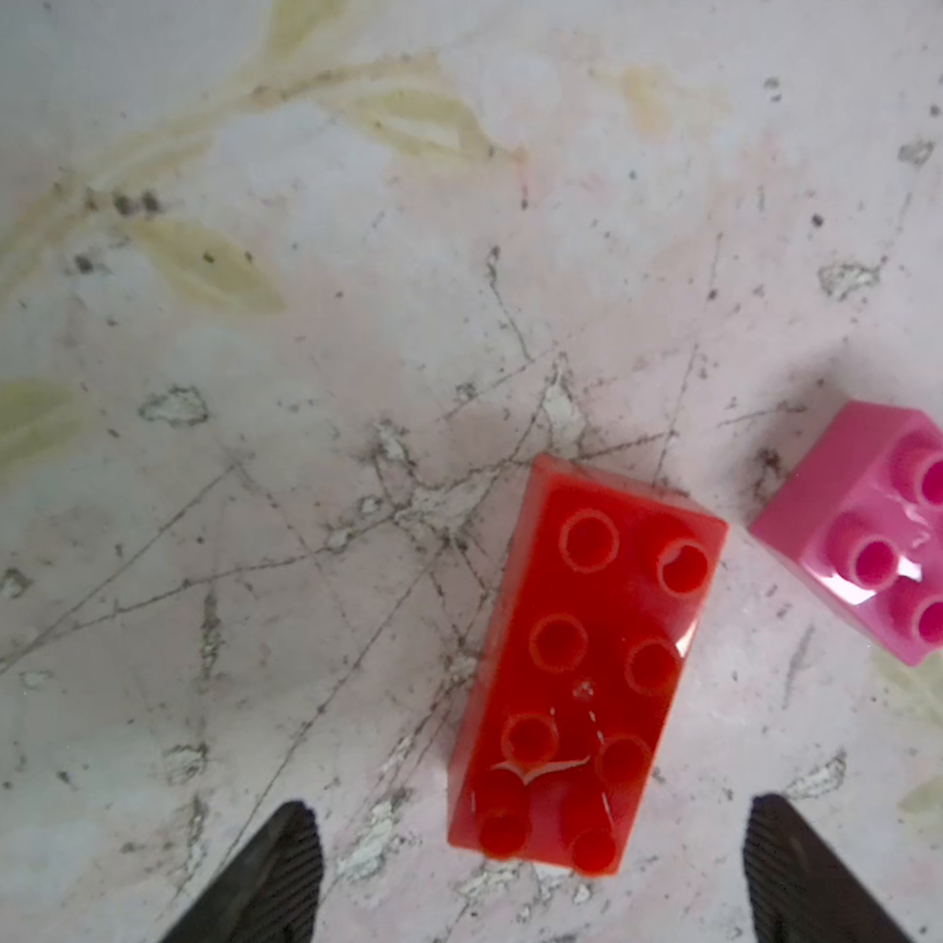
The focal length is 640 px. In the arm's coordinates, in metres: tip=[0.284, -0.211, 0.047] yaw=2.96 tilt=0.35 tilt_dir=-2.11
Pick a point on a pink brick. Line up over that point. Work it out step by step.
Pink brick: at (886, 522)
Spot straight below the gripper: (524, 783)
Offset right in the image ≈ 0.062 m
Offset up in the image ≈ 0.041 m
Image right, in the arm's axes = (cos(yaw), sin(yaw)) = (cos(2.96), sin(2.96)) = (-0.984, 0.181)
Image up, in the arm's axes = (-sin(yaw), cos(yaw)) = (-0.181, -0.984)
Move = offset right × image right + offset up × image up = 0.062 × (-0.984, 0.181) + 0.041 × (-0.181, -0.984) = (-0.068, -0.029) m
Target = tip + move = (0.284, -0.211) + (-0.068, -0.029) = (0.216, -0.240) m
Distance to move = √((-0.068)² + (-0.029)²) = 0.074 m
Lined up to begin with (within 0.02 m)? 0.074 ≥ 0.02, so no
